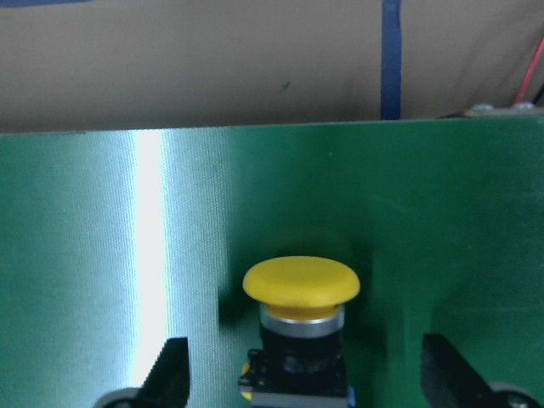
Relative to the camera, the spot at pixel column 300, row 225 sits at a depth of 15 cm.
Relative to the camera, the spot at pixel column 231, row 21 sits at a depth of 21 cm.
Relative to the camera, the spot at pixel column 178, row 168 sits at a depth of 16 cm.
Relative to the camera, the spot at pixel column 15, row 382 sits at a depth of 17 cm.
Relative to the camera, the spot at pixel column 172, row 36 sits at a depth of 22 cm.
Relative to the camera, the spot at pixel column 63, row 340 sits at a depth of 17 cm.
